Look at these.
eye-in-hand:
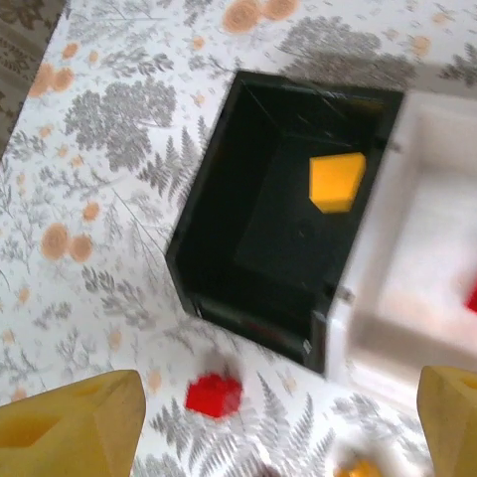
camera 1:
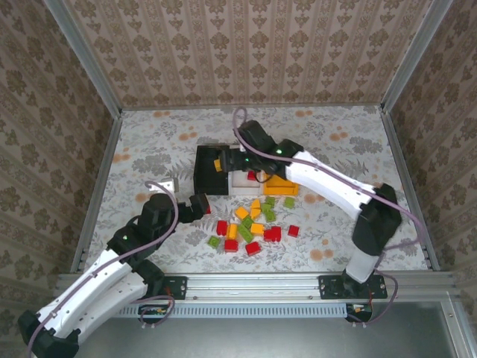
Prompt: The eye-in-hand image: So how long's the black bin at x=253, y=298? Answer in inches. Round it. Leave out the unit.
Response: 7

